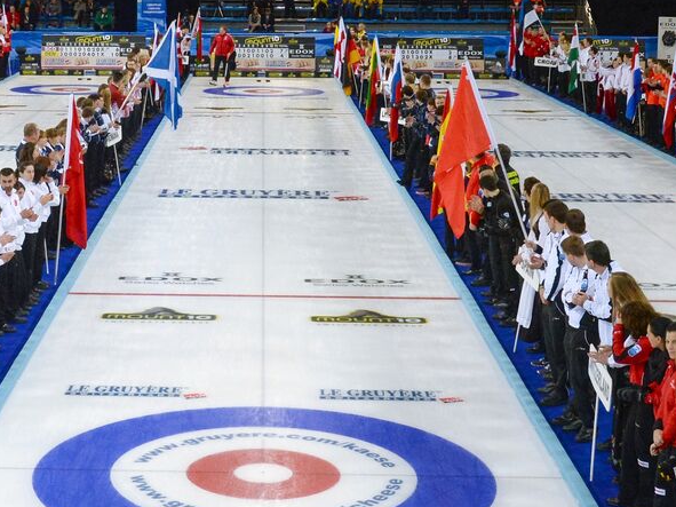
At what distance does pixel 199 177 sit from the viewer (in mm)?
25271

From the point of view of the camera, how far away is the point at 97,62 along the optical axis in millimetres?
45269

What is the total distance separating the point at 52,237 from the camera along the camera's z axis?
18.1 metres

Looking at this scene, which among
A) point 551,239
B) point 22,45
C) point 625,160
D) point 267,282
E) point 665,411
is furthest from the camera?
point 22,45

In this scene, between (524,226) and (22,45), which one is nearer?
(524,226)

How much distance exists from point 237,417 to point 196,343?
2.49 m

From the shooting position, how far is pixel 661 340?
9.44 m

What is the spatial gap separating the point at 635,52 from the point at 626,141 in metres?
3.42

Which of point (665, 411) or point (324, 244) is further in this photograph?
point (324, 244)

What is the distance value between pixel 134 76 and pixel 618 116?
11718mm

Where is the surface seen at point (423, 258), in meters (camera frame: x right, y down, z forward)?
(1.12, 0.06, 19.20)

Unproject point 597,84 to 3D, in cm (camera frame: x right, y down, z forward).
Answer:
(625, -407, 3583)

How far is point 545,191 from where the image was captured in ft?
45.8

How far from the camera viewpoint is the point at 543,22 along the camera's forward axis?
5063 cm

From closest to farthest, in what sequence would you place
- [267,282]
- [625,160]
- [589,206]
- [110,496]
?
1. [110,496]
2. [267,282]
3. [589,206]
4. [625,160]

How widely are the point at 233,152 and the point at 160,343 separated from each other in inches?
555

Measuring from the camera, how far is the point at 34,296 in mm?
16285

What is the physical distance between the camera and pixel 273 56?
46042 millimetres

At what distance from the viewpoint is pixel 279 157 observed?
27949mm

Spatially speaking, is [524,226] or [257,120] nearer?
[524,226]

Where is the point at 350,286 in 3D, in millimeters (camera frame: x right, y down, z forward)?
(147, 394, 17389)

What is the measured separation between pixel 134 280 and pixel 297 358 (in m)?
3.88

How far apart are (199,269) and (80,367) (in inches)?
182
